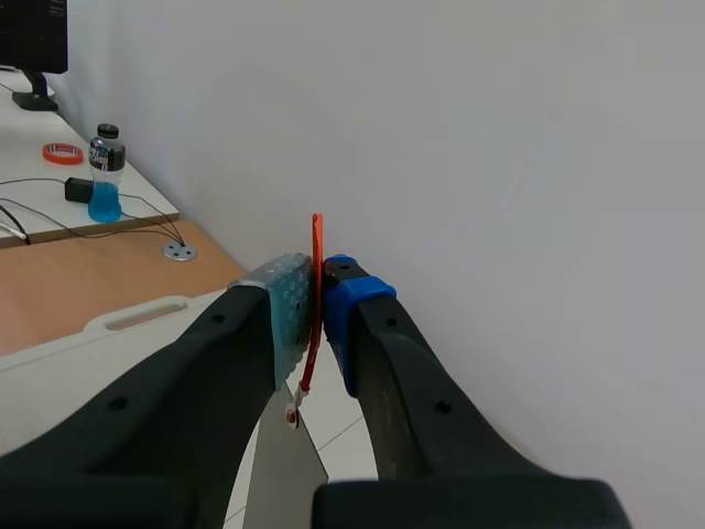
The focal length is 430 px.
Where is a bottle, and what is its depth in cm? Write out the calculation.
Position in the image: (106, 148)
Endpoints: (106, 222), (108, 124)
Span in pixels = √((108 - 106)² + (222 - 124)²) = 98 px
Real span ≈ 22.5 cm
Depth = focal length × real span / span in pixels = 430 × 22.5 / 98 = 98.7 cm
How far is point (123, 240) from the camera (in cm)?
98.0
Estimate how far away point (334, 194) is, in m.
0.816
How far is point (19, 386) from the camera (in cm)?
41.3
